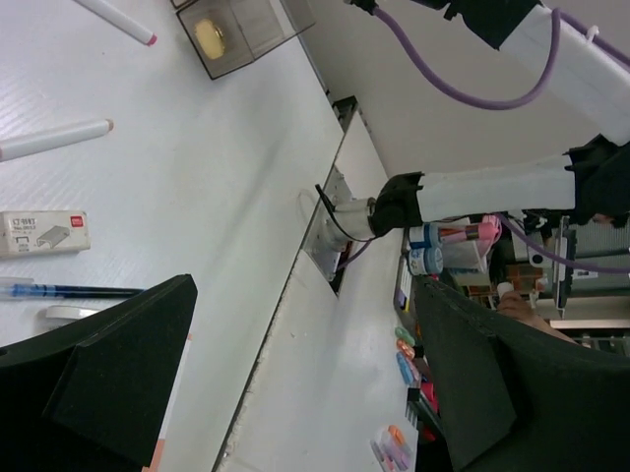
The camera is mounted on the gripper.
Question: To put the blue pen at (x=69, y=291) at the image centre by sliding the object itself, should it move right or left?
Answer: right

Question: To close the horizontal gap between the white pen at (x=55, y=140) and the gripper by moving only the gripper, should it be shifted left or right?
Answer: left

